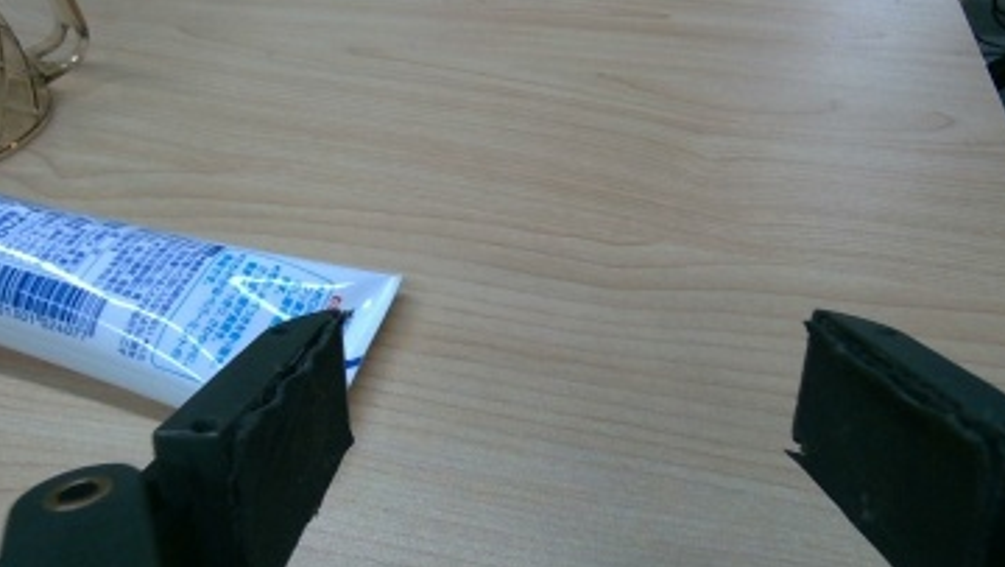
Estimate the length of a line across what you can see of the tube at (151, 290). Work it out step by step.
True size ≈ 4.2 cm
Opposite edges: (132, 389), (163, 236)
Apparent size = √((163 − 132)² + (389 − 236)²) = 156 px
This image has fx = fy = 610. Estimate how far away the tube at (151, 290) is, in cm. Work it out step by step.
Distance = focal length × true size ÷ apparent size = 610 × 4.2 ÷ 156 = 16.4 cm
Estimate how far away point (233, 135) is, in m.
0.241
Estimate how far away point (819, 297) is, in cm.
18.3
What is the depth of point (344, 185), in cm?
22.1
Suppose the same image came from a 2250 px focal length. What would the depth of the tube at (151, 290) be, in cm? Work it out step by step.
Distance = focal length × true size ÷ apparent size = 2250 × 4.2 ÷ 156 = 60.6 cm
